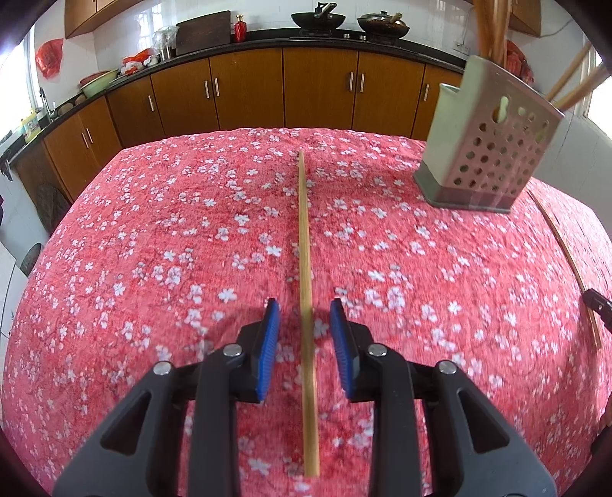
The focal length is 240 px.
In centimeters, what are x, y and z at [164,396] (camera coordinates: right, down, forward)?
(-4.3, 4.5, 5.2)

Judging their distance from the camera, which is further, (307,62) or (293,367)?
(307,62)

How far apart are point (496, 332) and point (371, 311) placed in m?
0.10

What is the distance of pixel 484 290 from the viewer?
0.451 feet

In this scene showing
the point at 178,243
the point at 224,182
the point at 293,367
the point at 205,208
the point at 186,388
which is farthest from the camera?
the point at 224,182

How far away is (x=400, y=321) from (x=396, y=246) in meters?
0.06

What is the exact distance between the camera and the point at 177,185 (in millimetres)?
208

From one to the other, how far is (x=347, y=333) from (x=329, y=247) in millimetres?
80

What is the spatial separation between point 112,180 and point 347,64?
1.19m

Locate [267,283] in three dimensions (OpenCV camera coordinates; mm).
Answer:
(-23, 21, 142)

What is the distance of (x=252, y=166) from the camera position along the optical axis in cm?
22.4

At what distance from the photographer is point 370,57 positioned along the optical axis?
866 mm

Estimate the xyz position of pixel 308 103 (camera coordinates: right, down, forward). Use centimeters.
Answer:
(1.5, -78.6, 109.2)

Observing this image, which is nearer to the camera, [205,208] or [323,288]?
[323,288]

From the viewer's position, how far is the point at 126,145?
1.15m

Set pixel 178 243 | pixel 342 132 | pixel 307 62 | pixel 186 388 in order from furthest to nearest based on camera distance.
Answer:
pixel 307 62 → pixel 342 132 → pixel 178 243 → pixel 186 388

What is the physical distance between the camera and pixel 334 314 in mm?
107

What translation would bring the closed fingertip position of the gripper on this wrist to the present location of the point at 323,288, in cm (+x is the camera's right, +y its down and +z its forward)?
(1.1, -1.2, 1.1)

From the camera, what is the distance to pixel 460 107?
0.414 ft

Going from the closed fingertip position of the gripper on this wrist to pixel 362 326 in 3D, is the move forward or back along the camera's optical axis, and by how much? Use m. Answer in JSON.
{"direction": "back", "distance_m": 0.035}

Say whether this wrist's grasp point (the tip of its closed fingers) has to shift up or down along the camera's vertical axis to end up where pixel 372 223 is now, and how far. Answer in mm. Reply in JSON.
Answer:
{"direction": "up", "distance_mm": 55}

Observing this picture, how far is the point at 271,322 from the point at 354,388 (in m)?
0.05

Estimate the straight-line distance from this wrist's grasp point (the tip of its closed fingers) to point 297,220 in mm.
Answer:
74

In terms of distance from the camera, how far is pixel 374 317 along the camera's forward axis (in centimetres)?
12.9

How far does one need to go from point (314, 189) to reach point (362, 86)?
46.42 inches

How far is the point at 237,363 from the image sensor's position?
71 millimetres

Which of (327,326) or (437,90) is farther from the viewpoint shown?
(437,90)
